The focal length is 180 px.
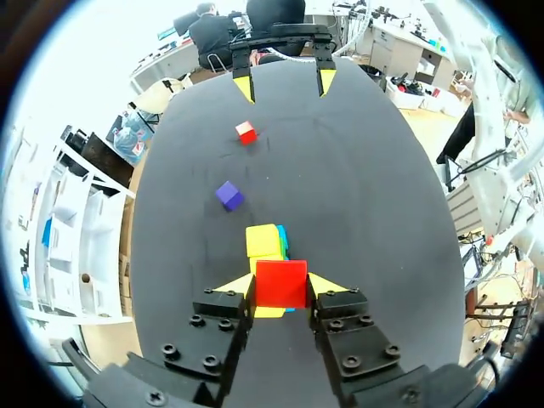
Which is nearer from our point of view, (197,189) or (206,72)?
(197,189)

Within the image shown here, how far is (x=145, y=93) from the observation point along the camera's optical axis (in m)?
0.89

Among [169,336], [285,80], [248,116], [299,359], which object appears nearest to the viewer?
[299,359]

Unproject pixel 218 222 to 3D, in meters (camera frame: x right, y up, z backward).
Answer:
(-0.102, -0.024, -0.287)

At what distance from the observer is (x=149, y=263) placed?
27.4 centimetres

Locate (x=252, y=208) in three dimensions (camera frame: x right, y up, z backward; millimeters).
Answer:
(-46, -1, -288)

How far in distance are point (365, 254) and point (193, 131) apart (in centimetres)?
45.7

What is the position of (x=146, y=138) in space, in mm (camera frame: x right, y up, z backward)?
(-1519, 794, -1503)

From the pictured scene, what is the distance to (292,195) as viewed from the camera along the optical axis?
0.29 metres

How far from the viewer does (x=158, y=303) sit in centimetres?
24.3

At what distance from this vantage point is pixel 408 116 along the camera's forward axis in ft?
4.10

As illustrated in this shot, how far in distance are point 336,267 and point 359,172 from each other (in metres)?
0.17

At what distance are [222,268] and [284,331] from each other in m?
0.14

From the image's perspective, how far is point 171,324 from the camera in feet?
0.75

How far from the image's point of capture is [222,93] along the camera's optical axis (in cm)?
43.1

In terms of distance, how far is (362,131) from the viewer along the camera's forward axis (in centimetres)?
31.9

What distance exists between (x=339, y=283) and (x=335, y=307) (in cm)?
18.8

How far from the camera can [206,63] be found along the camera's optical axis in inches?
45.22

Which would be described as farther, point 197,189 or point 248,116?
point 248,116

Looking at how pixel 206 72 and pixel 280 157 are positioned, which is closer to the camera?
pixel 280 157

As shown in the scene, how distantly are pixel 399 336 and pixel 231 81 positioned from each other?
0.75 meters

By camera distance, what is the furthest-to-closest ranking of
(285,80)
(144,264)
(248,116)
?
(285,80) → (248,116) → (144,264)

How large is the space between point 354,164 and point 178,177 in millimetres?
350
